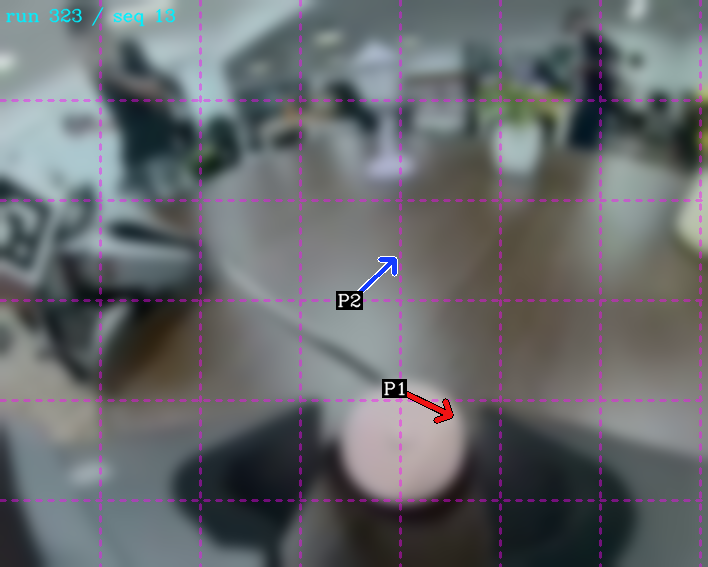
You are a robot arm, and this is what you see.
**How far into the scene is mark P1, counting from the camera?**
From the lens, mark P1 is about 2.8 inches away.

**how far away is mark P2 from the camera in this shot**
In camera coordinates, mark P2 has a depth of 8.5 inches.

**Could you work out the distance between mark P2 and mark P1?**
The actual distance between mark P2 and mark P1 is close to 6.2 inches.

